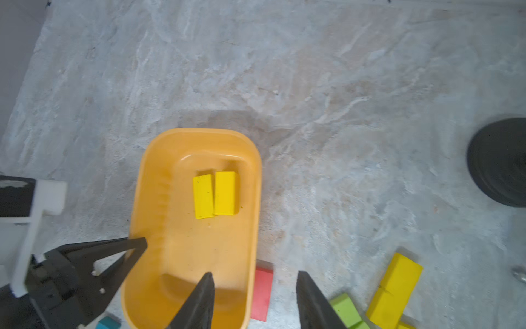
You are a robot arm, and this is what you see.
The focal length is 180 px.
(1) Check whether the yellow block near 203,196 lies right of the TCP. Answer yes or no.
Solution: No
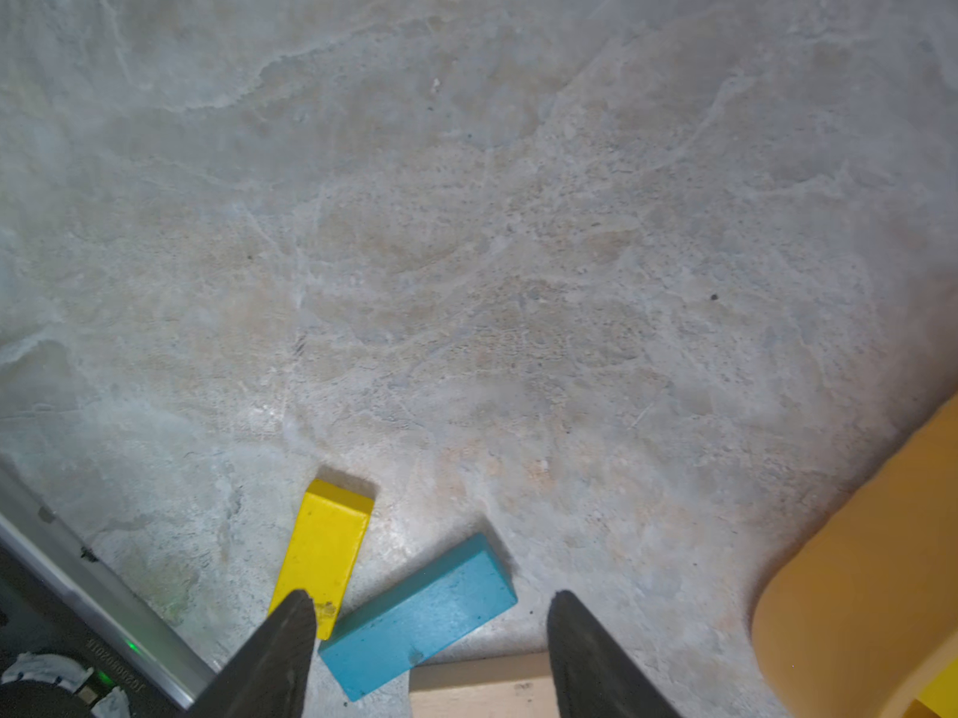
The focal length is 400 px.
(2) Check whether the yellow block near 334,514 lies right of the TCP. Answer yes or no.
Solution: No
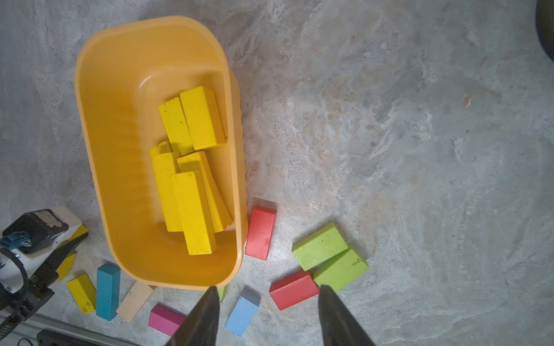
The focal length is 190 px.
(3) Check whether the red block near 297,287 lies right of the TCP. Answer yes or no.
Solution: Yes
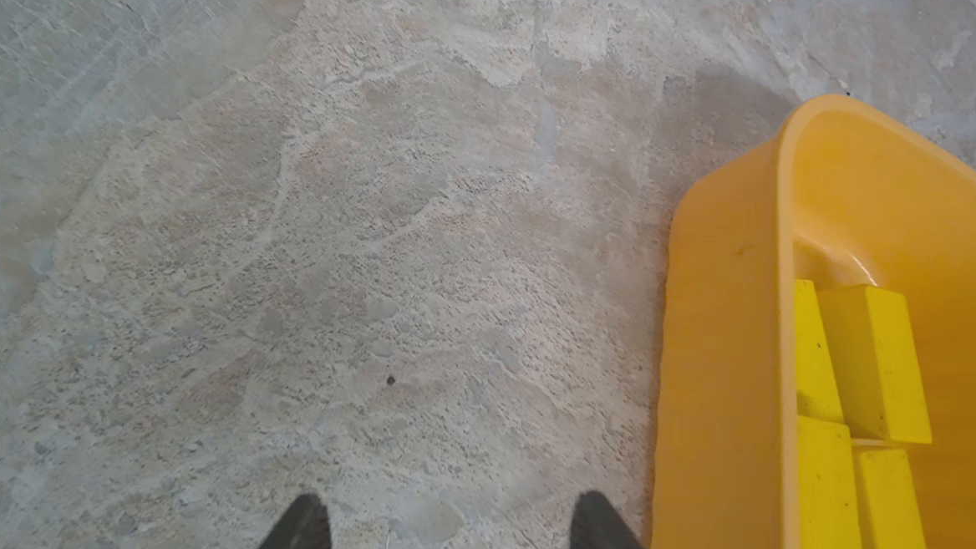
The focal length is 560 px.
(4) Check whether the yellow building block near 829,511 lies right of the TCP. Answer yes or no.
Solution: Yes
